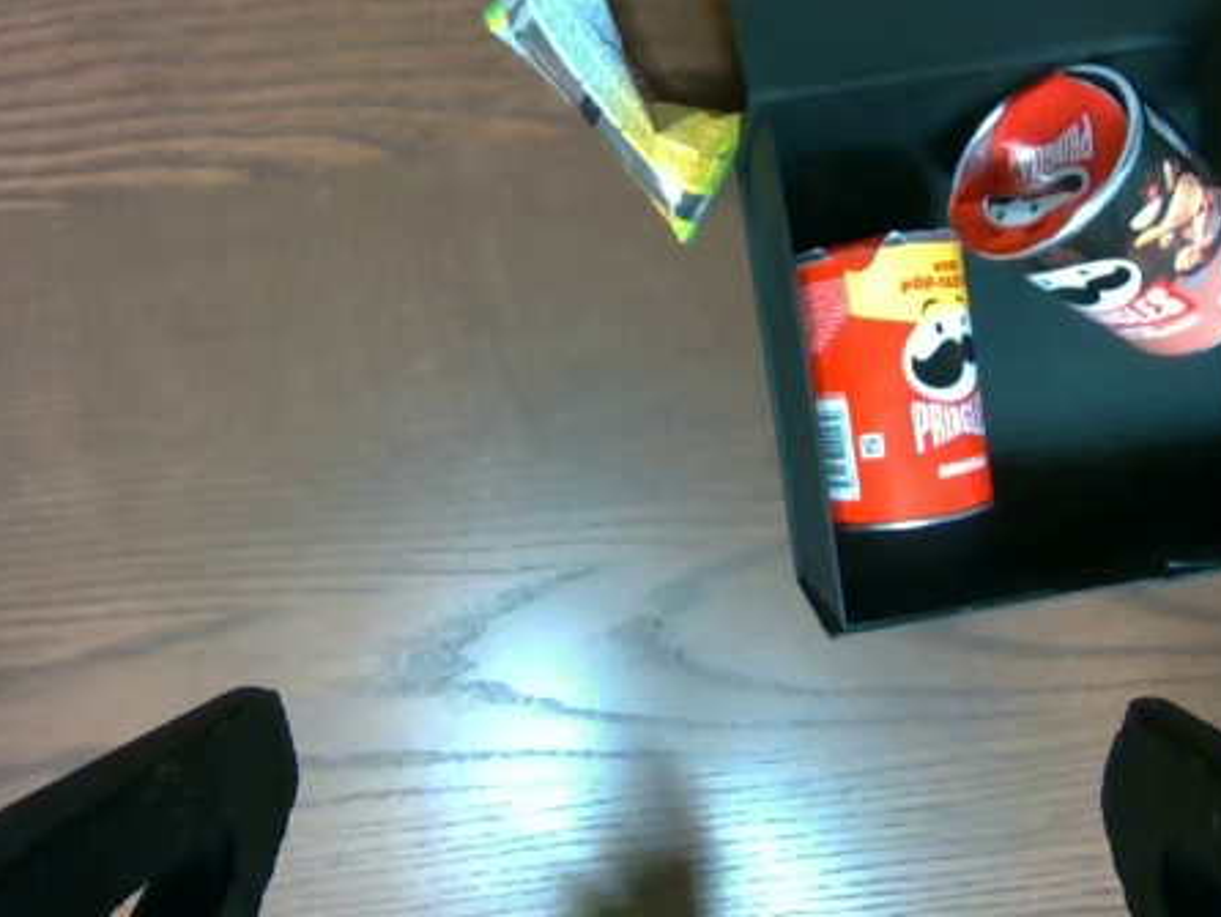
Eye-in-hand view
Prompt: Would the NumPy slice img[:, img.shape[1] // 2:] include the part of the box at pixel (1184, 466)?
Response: yes

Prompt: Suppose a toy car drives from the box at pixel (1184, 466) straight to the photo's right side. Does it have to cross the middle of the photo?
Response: no

